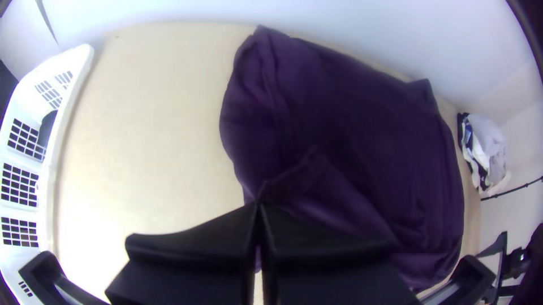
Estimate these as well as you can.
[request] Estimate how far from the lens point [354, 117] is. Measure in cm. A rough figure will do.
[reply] Maybe 27 centimetres.
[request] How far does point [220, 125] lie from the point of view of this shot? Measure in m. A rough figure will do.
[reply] I'd estimate 0.23 metres.
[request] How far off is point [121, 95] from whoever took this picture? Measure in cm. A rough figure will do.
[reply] Looks like 21 centimetres.
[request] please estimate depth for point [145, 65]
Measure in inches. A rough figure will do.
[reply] Roughly 9 inches from the viewpoint.
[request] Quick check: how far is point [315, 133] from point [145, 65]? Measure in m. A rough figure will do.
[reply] Looks like 0.27 metres.
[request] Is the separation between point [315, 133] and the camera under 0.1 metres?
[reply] No
